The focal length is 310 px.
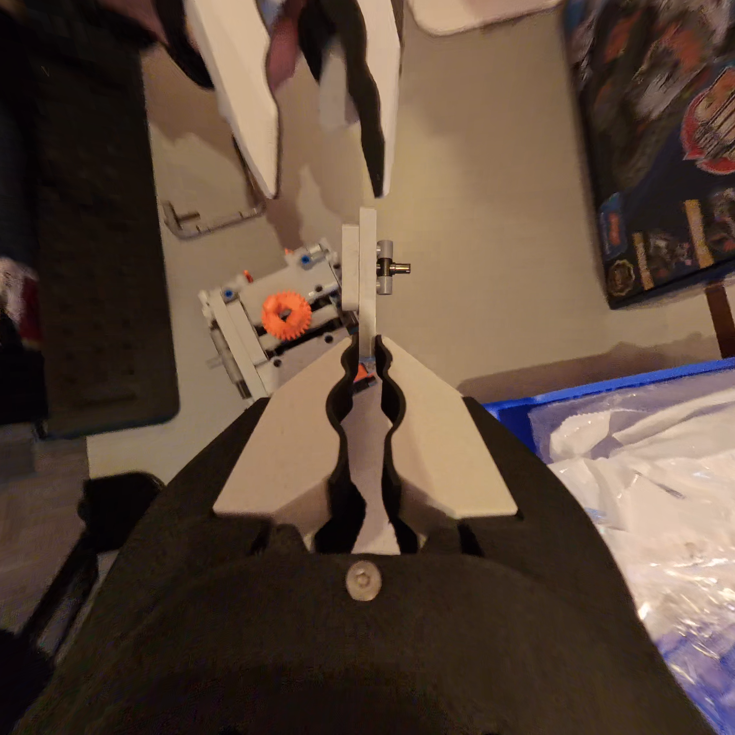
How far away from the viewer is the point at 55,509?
46.48 inches

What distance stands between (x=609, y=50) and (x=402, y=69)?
0.589ft

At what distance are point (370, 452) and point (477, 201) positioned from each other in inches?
10.18

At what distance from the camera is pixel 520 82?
1.018ft

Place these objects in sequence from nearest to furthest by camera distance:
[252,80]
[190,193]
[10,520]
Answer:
[252,80] → [190,193] → [10,520]

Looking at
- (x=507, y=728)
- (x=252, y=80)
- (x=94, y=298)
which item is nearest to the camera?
(x=507, y=728)

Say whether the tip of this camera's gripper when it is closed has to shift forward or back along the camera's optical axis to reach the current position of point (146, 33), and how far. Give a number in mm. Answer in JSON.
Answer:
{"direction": "forward", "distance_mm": 46}

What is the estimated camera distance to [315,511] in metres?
0.069

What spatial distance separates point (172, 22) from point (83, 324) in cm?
23.3

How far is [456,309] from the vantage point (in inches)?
11.36

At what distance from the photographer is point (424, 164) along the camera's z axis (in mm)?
301

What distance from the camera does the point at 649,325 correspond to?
11.45 inches

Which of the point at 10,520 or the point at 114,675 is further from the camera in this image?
the point at 10,520

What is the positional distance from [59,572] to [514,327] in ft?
1.484

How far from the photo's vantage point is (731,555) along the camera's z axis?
17.3 cm

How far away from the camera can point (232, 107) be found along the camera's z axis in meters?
0.116

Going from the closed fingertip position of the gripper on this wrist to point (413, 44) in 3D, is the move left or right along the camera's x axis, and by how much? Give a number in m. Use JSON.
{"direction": "right", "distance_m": 0.046}

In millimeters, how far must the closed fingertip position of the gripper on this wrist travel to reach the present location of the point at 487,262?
200

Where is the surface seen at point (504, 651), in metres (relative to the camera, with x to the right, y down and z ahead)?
(0.019, 0.039, 0.042)

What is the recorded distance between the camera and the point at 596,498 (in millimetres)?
185

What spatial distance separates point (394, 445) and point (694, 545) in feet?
0.705

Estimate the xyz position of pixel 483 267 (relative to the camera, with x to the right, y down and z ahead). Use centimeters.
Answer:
(11.0, -9.5, 29.3)

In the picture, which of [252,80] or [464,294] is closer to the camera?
[252,80]

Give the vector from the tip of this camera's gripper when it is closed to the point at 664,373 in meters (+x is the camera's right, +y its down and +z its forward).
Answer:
(0.175, 0.019, 0.030)

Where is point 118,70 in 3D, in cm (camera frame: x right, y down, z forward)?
(-22.9, -27.3, 28.3)

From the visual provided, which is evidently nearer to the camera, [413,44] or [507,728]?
[507,728]

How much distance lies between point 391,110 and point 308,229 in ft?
0.540
